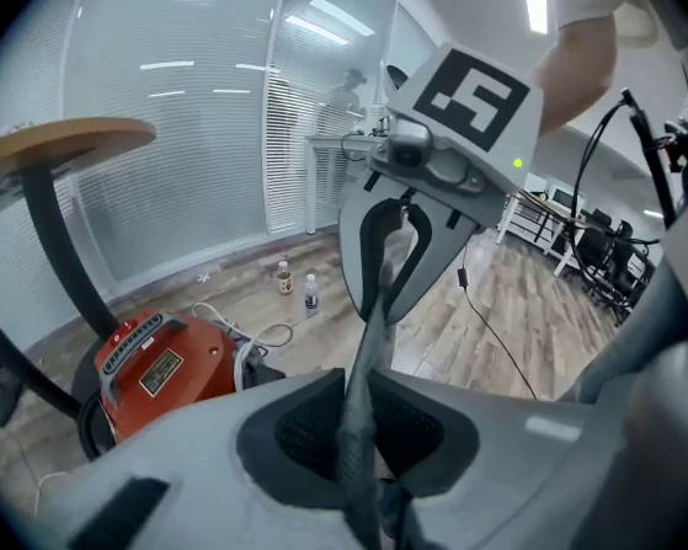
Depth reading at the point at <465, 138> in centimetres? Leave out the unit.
7.8
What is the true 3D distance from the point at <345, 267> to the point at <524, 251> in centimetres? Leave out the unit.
322.3
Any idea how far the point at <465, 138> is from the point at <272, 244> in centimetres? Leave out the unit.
140.9
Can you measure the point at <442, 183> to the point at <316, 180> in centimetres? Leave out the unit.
145.6
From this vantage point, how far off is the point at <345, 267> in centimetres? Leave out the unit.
14.1
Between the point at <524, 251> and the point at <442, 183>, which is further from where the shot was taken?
point at <524, 251>
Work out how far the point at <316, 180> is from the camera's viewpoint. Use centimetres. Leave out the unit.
136.3
